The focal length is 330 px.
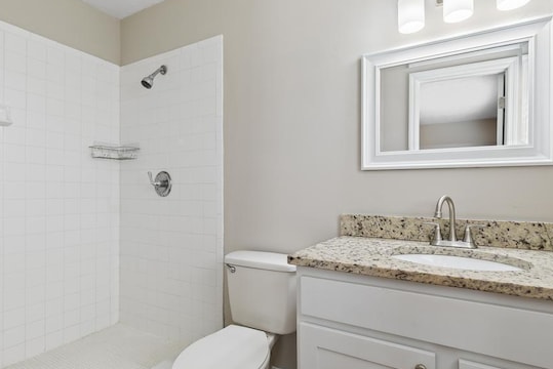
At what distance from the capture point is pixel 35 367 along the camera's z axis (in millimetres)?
1808

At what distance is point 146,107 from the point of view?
7.51 ft

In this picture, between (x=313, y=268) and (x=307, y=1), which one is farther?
(x=307, y=1)

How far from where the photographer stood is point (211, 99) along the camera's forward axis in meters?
2.00

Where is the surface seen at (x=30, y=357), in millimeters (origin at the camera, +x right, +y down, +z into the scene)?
(-1437, 1009, 1896)

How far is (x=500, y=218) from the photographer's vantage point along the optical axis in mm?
1295

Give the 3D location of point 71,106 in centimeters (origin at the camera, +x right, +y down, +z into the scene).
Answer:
(-133, -51, 216)

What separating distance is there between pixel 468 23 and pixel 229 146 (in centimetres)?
126

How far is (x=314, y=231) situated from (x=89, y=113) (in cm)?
173

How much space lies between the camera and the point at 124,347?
2046 millimetres

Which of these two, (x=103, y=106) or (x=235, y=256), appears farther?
(x=103, y=106)

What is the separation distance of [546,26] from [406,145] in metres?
0.61

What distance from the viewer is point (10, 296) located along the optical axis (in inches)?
72.2

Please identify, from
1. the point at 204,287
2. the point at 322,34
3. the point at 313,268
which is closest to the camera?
the point at 313,268

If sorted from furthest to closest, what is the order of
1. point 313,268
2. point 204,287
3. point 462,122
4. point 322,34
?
point 204,287 → point 322,34 → point 462,122 → point 313,268

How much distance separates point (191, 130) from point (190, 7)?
2.55 ft

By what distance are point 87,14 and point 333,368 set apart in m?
2.57

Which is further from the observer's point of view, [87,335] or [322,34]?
[87,335]

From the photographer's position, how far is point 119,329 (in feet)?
7.53

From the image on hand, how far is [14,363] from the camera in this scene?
1.83 meters

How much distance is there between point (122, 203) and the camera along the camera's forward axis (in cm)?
239

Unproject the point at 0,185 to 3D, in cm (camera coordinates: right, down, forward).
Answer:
(-151, 0, 181)

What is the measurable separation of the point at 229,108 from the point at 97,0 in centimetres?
122
